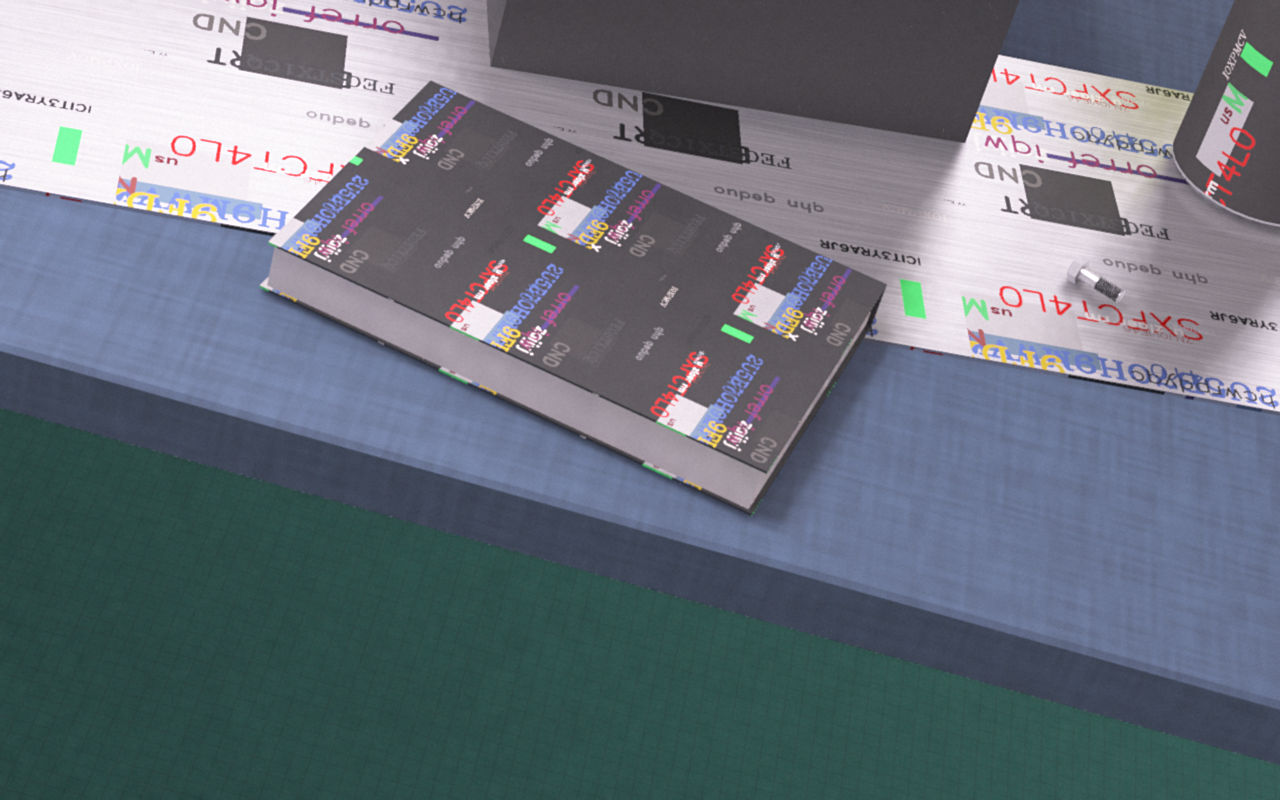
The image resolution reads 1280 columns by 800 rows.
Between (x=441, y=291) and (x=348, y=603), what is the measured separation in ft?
3.418

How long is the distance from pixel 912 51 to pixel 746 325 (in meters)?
0.191

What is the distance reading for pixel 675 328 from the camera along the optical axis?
1.010 metres

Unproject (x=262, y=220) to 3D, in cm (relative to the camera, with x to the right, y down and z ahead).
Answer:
(-13.6, -6.4, 103.5)

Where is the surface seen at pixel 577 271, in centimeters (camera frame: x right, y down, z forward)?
(-2.2, -4.6, 102.2)

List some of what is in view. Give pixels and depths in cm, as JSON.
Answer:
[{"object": "book", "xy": [579, 292], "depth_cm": 101.3}]

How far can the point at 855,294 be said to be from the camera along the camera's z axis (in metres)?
1.052

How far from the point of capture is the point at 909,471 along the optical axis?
1.017m

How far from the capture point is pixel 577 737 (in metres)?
1.966

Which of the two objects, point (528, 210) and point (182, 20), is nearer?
point (528, 210)

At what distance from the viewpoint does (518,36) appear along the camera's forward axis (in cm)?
113.9

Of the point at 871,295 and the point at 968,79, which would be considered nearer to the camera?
the point at 871,295

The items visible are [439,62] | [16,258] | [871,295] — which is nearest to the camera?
[16,258]

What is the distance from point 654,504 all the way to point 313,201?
16.6cm

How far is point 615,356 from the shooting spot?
99.0cm

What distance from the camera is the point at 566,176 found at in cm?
106.5

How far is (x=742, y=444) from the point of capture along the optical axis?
0.970 m

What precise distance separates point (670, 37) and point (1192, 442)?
0.857 ft
